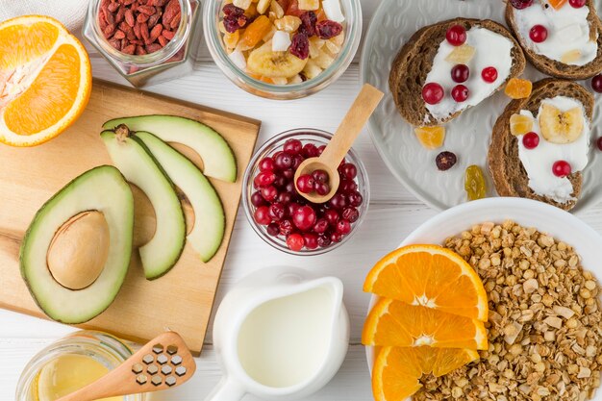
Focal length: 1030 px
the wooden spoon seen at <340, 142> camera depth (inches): 26
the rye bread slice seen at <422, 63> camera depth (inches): 27
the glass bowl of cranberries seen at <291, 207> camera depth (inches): 26
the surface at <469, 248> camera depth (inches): 26
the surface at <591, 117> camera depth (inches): 28
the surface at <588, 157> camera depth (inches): 28
